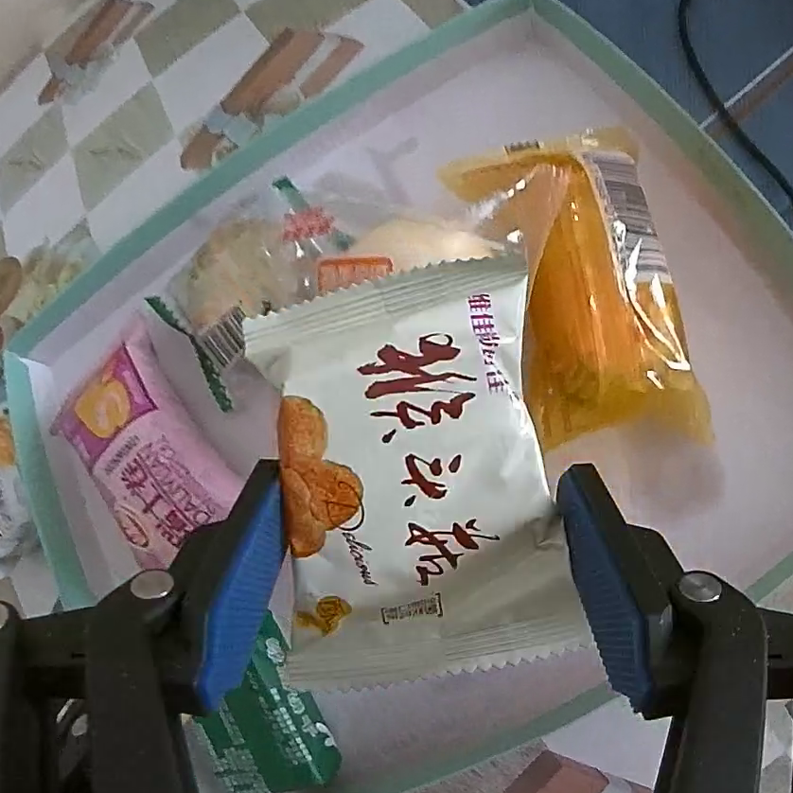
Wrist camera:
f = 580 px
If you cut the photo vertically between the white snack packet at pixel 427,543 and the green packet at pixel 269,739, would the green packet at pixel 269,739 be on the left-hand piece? Yes.
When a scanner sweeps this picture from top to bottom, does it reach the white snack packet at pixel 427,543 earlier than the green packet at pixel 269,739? Yes.
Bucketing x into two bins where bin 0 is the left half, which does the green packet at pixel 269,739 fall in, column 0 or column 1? Column 0.
